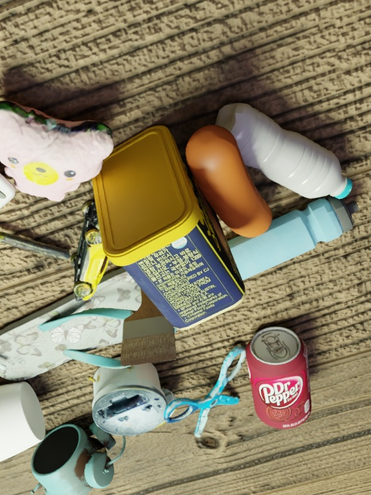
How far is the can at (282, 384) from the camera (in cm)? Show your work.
Edge pixels: (274, 326), (282, 428)
True span across the line of sight ≈ 11.3 cm
Span in pixels = √((282 − 274)² + (428 − 326)²) = 102 px
Focal length ≈ 630 px
Distance from the camera = focal length × true span ÷ span in pixels = 630 × 11.3 ÷ 102 = 69.8 cm
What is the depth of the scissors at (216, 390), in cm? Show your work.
Edge pixels: (164, 419), (245, 350)
True span across the line of sight ≈ 12.1 cm
Span in pixels = √((245 − 164)² + (419 − 350)²) = 106 px
Distance from the camera = focal length × true span ÷ span in pixels = 630 × 12.1 ÷ 106 = 71.9 cm
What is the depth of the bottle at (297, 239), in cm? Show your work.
Edge pixels: (234, 261), (349, 208)
True span across the line of sight ≈ 11.8 cm
Span in pixels = √((349 − 234)² + (261 − 208)²) = 127 px
Distance from the camera = focal length × true span ÷ span in pixels = 630 × 11.8 ÷ 127 = 58.5 cm
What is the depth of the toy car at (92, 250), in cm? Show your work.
Edge pixels: (86, 203), (90, 298)
True span across the line of sight ≈ 8.8 cm
Span in pixels = √((90 − 86)² + (298 − 203)²) = 95 px
Distance from the camera = focal length × true span ÷ span in pixels = 630 × 8.8 ÷ 95 = 58.4 cm
